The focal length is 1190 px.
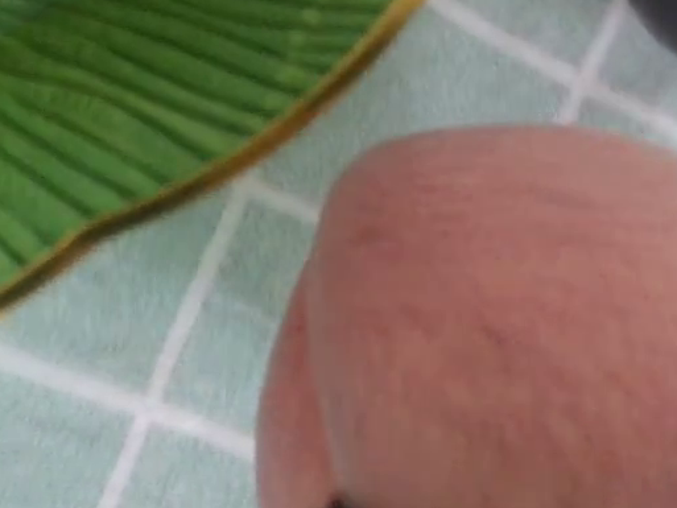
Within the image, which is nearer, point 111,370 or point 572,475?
point 572,475

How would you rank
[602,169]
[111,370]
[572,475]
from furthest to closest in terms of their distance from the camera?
[111,370]
[602,169]
[572,475]

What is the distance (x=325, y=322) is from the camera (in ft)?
0.427

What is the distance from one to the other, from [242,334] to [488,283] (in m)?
0.078

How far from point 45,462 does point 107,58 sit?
6.6cm

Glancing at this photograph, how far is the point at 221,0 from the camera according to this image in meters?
0.172

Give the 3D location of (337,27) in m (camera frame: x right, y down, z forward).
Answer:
(0.000, -0.030, 0.160)

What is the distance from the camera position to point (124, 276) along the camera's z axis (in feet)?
0.625

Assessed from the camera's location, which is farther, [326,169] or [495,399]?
[326,169]

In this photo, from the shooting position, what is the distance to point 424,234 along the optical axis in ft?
0.438

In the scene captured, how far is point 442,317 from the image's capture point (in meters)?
0.126

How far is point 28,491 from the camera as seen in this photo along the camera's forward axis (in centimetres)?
18.8

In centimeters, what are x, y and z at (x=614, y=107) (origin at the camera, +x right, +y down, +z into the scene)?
(4.8, -2.6, 21.9)

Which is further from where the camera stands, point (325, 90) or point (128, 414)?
point (128, 414)

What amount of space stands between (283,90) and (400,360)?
1.94 inches

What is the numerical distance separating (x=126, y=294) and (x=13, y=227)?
3.9 cm

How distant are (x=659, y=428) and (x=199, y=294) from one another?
0.094 m

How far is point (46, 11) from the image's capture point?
17.5 cm

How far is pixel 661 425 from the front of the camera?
4.65 inches

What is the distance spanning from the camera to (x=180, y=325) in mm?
195

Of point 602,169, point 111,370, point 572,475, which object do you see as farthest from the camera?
point 111,370

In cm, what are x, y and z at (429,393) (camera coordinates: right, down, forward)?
(0.9, 1.4, 12.1)
